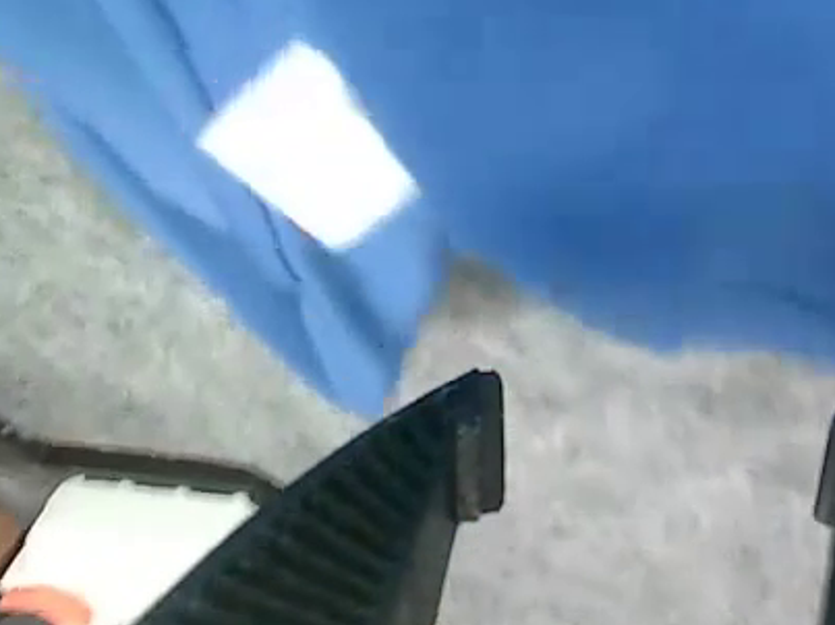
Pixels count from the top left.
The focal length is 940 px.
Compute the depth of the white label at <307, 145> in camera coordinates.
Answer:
15.5 centimetres
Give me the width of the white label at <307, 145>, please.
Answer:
3.2 centimetres
